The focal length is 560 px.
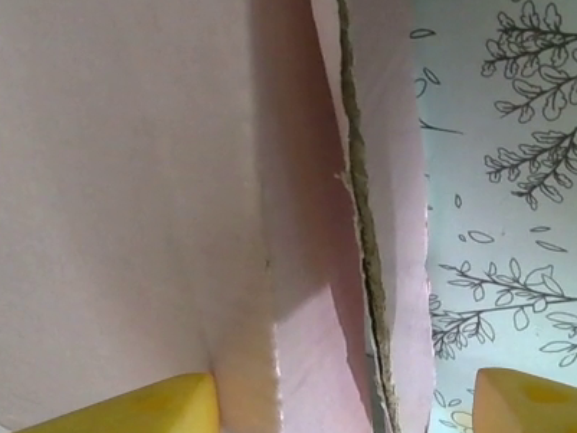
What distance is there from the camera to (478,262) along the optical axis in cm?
11.9

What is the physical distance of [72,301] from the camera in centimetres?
12.4

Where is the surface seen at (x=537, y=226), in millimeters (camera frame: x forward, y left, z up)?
(105, -48, -2)

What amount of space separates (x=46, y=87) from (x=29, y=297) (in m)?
0.06

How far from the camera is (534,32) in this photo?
0.273 ft

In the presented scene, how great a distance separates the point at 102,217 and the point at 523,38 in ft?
0.25

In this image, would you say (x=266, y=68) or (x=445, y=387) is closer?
(x=266, y=68)

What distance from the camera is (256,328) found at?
0.285 feet

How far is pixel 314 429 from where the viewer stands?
0.10 meters

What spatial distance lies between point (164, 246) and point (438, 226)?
58 mm

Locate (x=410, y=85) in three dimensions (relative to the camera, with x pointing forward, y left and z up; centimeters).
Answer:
(9.3, -2.1, 2.2)

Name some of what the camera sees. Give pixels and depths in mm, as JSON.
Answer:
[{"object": "box", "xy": [62, 98], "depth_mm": 93}]

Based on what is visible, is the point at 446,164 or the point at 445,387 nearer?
the point at 446,164

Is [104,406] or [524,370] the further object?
[524,370]

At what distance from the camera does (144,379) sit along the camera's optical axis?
11.7 cm

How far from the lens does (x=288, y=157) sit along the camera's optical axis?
0.08 meters

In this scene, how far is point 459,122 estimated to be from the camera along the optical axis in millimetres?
100
